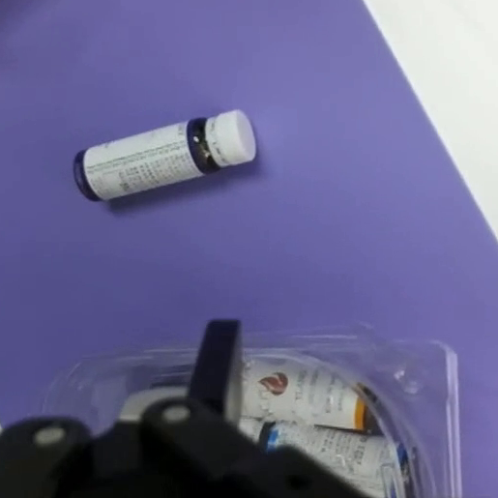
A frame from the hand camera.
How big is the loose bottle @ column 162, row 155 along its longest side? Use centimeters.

8.1 cm

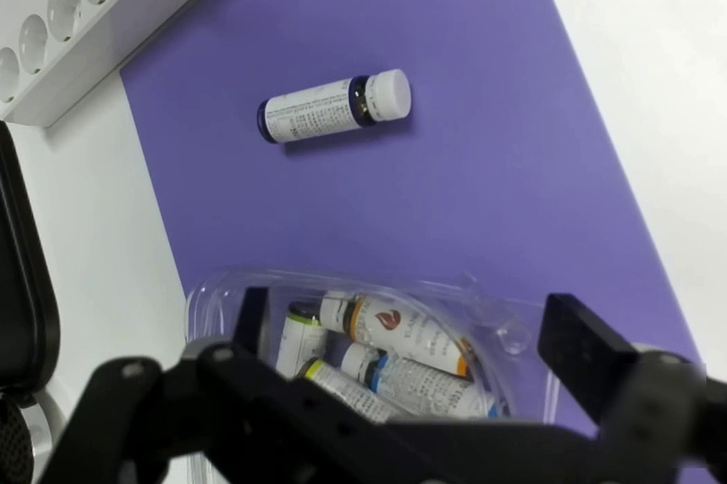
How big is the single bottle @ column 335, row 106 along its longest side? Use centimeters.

8.1 cm

